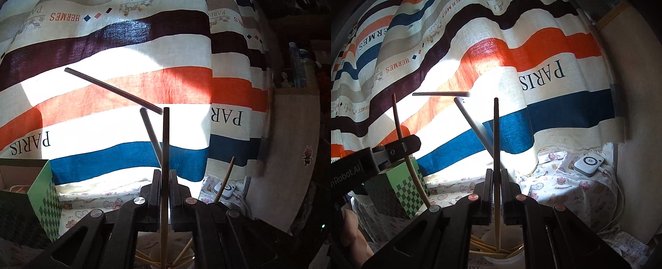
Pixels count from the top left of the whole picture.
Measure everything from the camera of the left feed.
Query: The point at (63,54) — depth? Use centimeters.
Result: 20.0 centimeters.
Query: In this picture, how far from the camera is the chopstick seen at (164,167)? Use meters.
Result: 0.102 meters.
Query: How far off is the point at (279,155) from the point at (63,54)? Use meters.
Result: 0.585 meters.
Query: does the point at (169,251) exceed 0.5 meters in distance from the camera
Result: No.
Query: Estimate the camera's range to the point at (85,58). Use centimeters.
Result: 23.3 centimeters.
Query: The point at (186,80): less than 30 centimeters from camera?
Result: Yes.
